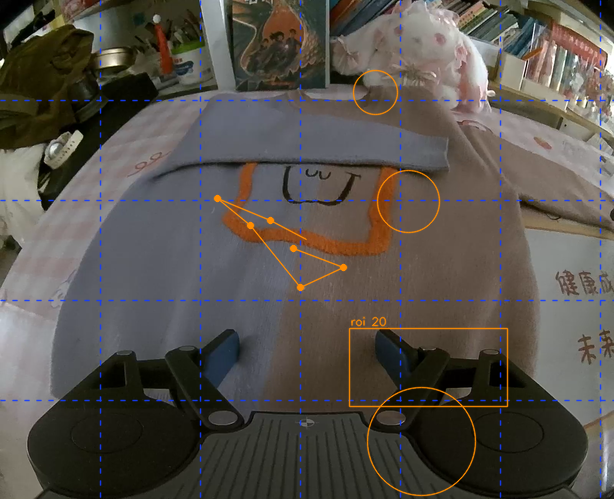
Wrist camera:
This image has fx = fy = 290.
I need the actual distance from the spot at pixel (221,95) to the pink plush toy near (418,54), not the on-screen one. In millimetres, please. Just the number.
288

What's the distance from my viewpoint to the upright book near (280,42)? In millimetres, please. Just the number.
352

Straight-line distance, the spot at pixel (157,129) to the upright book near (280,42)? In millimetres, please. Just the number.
239

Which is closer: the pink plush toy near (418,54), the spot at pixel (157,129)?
pink plush toy near (418,54)

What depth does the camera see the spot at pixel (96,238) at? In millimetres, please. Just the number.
216

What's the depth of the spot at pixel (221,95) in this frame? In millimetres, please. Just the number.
334

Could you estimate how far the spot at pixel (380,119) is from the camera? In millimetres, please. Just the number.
313

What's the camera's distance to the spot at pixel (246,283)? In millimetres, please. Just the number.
180

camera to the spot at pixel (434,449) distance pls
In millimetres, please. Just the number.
47

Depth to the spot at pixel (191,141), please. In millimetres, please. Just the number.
290

